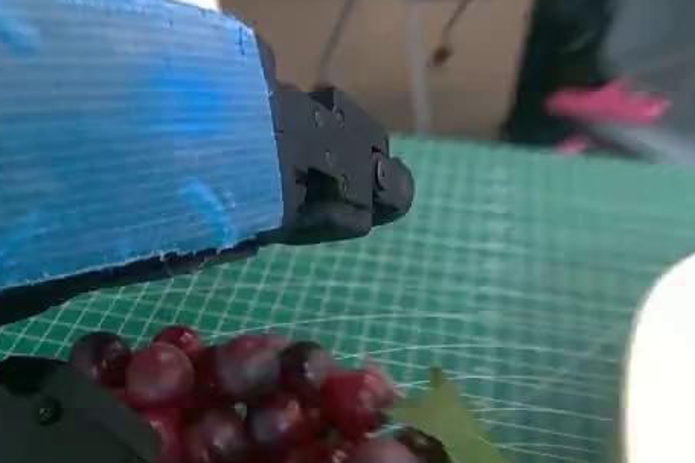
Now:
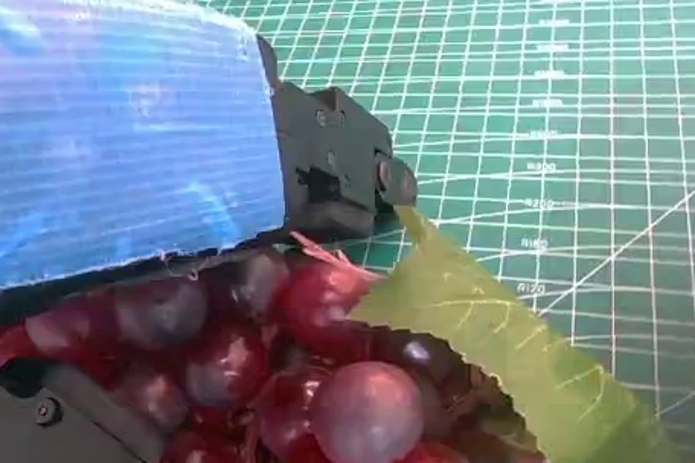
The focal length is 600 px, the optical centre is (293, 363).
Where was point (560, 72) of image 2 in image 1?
[504, 244]
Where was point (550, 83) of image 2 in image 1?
[497, 252]
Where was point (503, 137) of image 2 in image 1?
[456, 285]
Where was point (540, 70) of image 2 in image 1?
[488, 241]
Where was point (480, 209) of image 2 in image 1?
[438, 340]
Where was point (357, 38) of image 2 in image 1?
hidden
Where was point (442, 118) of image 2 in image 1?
[412, 265]
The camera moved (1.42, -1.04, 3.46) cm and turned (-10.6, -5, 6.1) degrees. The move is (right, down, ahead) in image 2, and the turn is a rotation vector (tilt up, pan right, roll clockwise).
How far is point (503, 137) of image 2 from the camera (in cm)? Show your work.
In image 1: (456, 285)
Lens distortion: small
Without the rotation = (456, 285) rotated by (10.6, 5, -6.1) degrees = (507, 143)
Parallax in y = 143 - 137 = 6 px, too small to triangulate
Estimated depth ≈ 19.0 cm
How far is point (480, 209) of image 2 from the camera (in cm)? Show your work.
In image 1: (438, 340)
Lens distortion: small
Without the rotation = (438, 340) rotated by (10.6, 5, -6.1) degrees = (490, 206)
Parallax in x = 490 - 480 = 10 px
Pixels from centre = 490 - 293 = 197 px
Depth = (focal length * move right - pixels from centre * move ahead) / parallax = (600 * 1.42 - 197 * 3.46) / 10 = (852 - 681.62) / 10 = 170.38 / 10 = 17.0 cm
